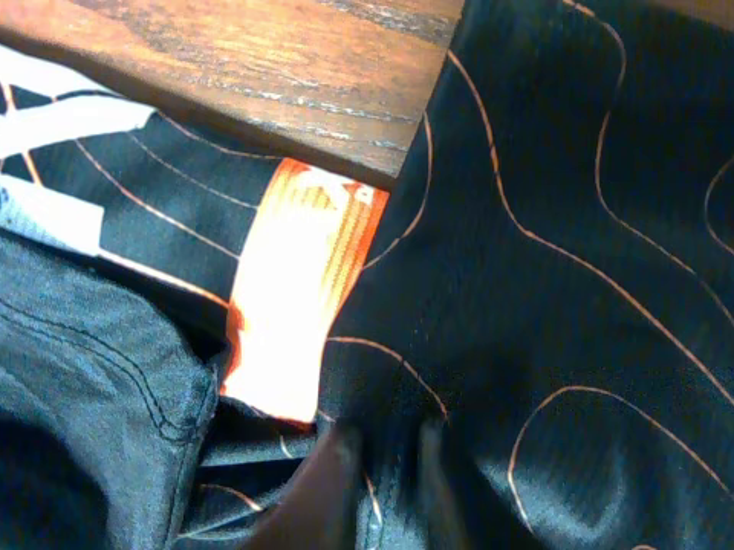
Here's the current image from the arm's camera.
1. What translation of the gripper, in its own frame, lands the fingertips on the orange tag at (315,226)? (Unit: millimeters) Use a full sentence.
The TCP reaches the orange tag at (315,226) after a tool-frame translation of 15 millimetres left, 37 millimetres up and 26 millimetres forward.
